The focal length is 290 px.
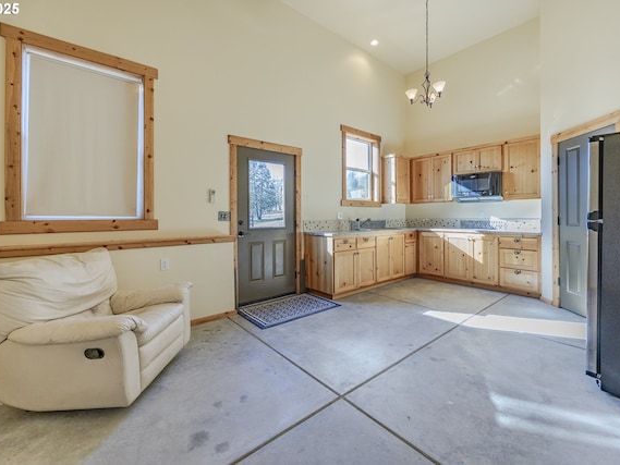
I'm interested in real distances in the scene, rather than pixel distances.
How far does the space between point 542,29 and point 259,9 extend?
12.3 feet

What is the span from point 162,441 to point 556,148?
4.80 meters

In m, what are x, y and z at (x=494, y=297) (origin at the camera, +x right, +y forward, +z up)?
(2.62, 4.02, -0.93)

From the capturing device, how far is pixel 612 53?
107 inches

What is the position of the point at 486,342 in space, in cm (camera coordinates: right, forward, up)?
(165, 264, -102)

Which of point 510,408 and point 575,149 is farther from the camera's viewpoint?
point 575,149

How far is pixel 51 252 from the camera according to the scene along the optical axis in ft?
8.26

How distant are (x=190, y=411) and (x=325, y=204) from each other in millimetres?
3480

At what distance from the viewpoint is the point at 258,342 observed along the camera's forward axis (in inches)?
109

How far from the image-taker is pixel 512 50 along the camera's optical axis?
186 inches

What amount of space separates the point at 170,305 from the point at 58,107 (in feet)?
6.84

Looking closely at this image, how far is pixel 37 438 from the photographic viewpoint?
1.62 meters

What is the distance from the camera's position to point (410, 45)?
16.9 feet

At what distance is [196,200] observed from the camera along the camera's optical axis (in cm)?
341

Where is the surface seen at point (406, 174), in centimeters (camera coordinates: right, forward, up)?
(197, 577, 117)

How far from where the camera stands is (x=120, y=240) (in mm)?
2891

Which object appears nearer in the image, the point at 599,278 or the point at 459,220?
the point at 599,278

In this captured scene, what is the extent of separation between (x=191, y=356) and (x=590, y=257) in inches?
126

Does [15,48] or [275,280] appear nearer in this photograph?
[15,48]

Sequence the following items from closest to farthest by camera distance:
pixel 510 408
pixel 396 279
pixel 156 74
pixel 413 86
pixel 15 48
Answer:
pixel 510 408 → pixel 15 48 → pixel 156 74 → pixel 396 279 → pixel 413 86

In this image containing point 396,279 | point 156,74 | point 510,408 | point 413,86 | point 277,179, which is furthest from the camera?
point 413,86

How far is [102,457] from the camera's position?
1.47 meters

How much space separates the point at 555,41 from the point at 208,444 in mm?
5328
